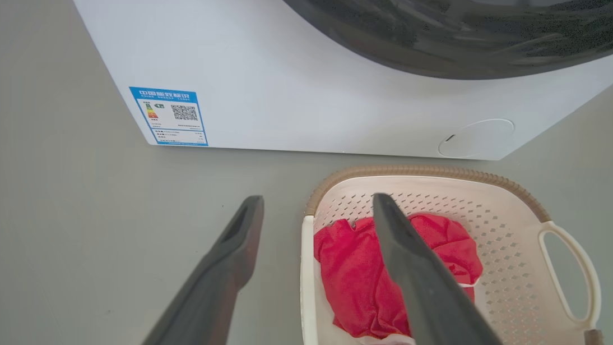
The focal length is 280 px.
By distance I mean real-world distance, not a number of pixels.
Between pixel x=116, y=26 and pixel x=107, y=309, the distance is 0.299 m.
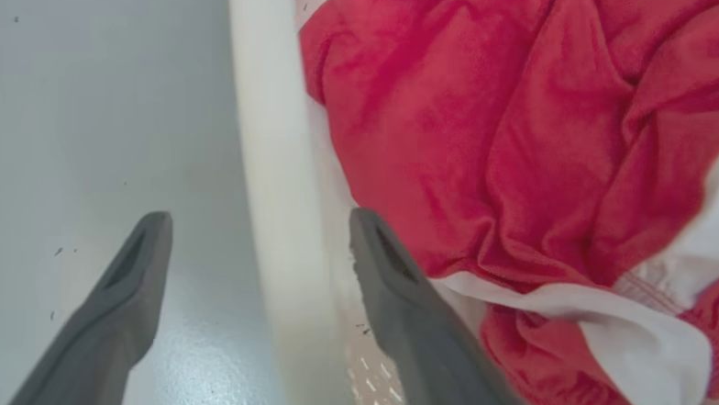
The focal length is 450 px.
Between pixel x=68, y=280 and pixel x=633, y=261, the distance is 0.243 m.
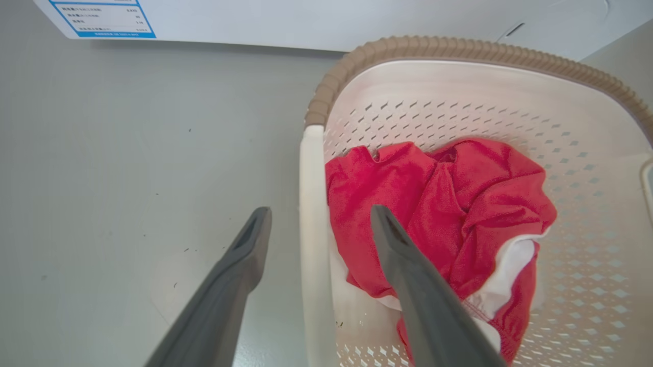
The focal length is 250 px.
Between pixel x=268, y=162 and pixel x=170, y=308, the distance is 0.155 m.
